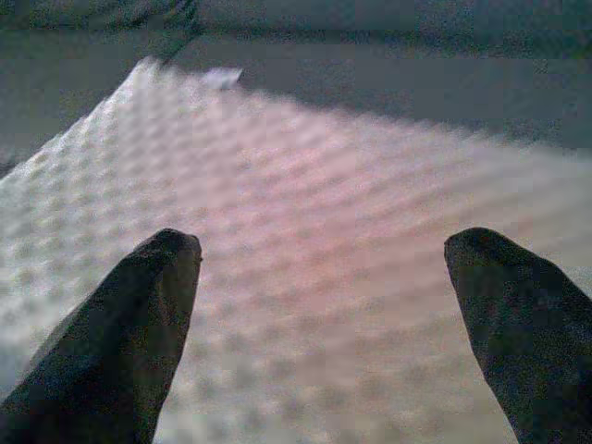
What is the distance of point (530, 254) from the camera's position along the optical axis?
0.264 feet

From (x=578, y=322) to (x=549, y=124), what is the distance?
14.02 inches

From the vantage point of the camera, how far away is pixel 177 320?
0.082 metres

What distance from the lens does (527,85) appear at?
15.00 inches

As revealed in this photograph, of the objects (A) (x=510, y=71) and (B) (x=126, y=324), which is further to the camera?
(A) (x=510, y=71)

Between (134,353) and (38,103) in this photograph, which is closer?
(134,353)

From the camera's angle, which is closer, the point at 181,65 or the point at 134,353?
the point at 134,353

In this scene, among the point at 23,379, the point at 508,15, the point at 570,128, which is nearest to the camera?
the point at 23,379

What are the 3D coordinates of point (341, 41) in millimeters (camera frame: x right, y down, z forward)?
(58, -221, 466)

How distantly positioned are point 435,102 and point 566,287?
1.141ft

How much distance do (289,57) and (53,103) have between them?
305 millimetres

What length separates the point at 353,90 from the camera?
0.403 m

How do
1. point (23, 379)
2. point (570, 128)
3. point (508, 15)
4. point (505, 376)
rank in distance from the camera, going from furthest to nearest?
1. point (508, 15)
2. point (570, 128)
3. point (505, 376)
4. point (23, 379)

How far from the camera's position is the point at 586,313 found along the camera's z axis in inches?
2.44

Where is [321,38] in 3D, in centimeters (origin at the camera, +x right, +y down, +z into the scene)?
(3.3, -22.8, 47.4)

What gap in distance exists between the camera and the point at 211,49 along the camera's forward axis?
19.86 inches

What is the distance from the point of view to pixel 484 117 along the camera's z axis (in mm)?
356

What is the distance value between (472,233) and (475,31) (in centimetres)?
41.6

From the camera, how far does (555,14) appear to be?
39.1 centimetres

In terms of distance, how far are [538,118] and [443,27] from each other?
0.513 feet

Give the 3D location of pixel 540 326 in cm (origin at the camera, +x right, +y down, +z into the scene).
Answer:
(4.3, 1.9, 6.5)

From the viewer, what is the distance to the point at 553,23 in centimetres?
39.5
